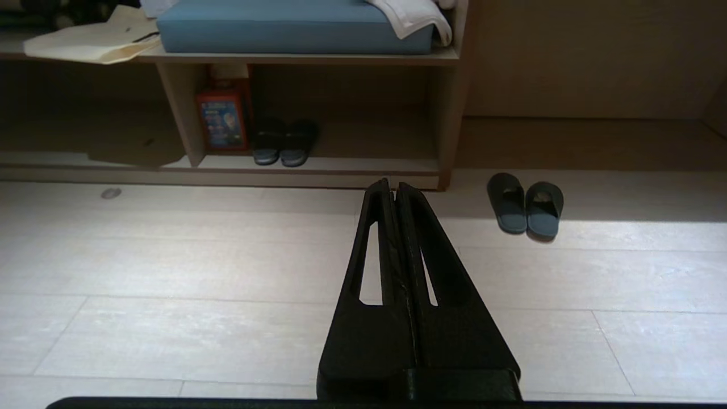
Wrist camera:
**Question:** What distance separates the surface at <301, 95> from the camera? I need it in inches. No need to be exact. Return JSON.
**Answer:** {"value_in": 60}

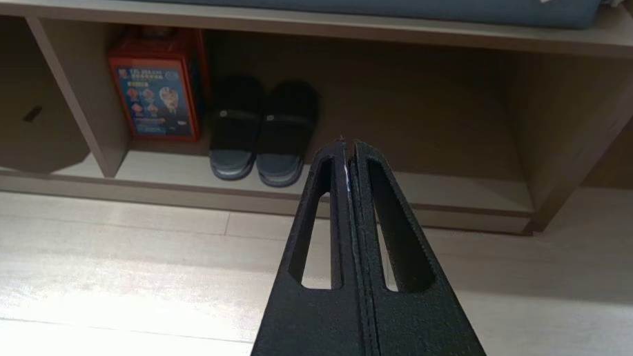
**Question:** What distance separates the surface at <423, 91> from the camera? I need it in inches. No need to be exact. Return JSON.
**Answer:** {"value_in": 40}

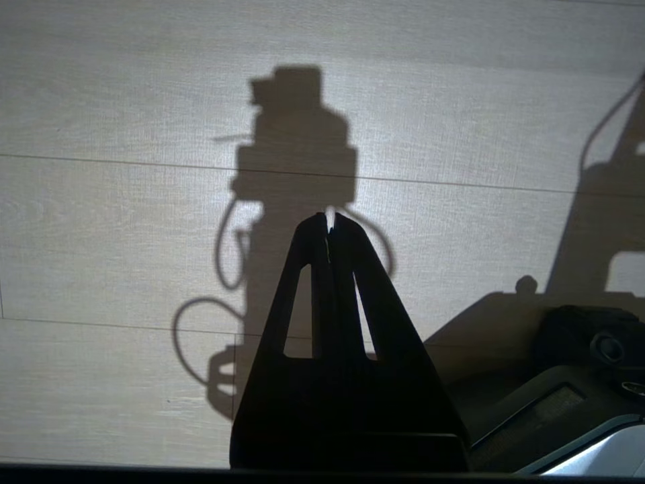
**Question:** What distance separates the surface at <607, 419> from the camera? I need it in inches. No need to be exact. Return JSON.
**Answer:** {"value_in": 12}

